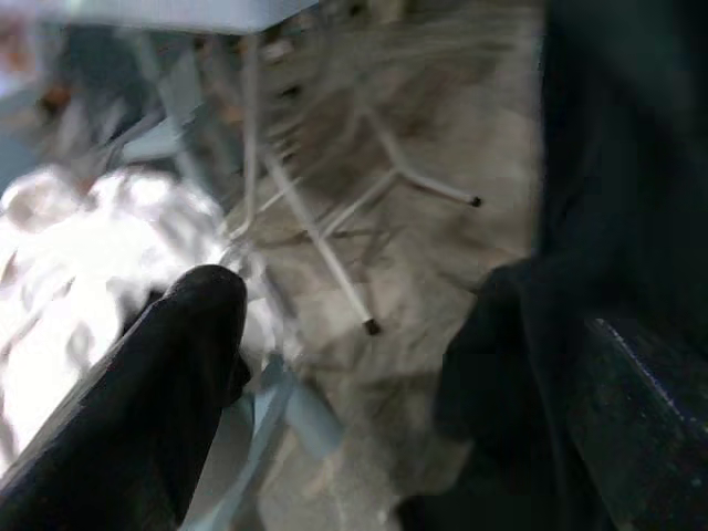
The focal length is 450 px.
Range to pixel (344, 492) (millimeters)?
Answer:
804 millimeters.
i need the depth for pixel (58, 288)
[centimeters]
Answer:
33.7 centimeters.
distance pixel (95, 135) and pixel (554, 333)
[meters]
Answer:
1.407 meters.
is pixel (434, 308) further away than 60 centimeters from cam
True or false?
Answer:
True.
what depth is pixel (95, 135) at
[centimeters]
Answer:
122.6 centimeters.
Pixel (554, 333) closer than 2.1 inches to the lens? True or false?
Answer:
False.
